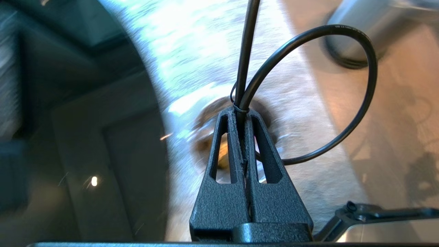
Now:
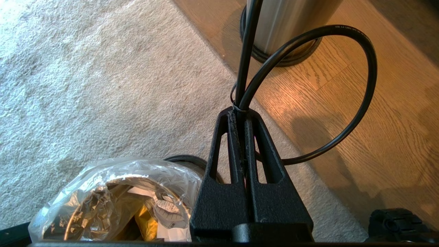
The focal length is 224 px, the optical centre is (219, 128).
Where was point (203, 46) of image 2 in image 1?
[288, 33]
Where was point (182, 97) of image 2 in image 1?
[259, 66]
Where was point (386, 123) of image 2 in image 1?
[409, 137]
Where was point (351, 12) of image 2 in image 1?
[411, 46]
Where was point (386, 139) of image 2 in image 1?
[405, 149]
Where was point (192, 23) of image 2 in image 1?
[285, 13]
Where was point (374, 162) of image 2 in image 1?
[389, 163]
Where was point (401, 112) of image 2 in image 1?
[423, 133]
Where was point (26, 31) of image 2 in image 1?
out of view
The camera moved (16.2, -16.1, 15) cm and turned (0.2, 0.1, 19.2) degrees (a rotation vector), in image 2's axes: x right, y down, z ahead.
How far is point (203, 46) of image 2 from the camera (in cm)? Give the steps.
Same point in image 1: (288, 33)
Lens distortion: small
Corrected for the turn = (288, 33) rotated by (-0.2, -0.1, -19.2) degrees = (253, 17)
Parallax in x = 253 - 203 = 50 px
Pixels from centre = 253 - 219 = 34 px
Depth = (focal length * move right - pixels from centre * move ahead) / parallax = (224 * 16.2 - 34 * 15) / 50 = (3628.8 - 510) / 50 = 3118.8 / 50 = 62.4 cm
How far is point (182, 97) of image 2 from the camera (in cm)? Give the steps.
Same point in image 1: (259, 66)
Lens distortion: small
Corrected for the turn = (259, 66) rotated by (-0.2, -0.1, -19.2) degrees = (236, 57)
Parallax in x = 236 - 182 = 54 px
Pixels from centre = 236 - 219 = 17 px
Depth = (focal length * move right - pixels from centre * move ahead) / parallax = (224 * 16.2 - 17 * 15) / 54 = (3628.8 - 255) / 54 = 3373.8 / 54 = 62.5 cm
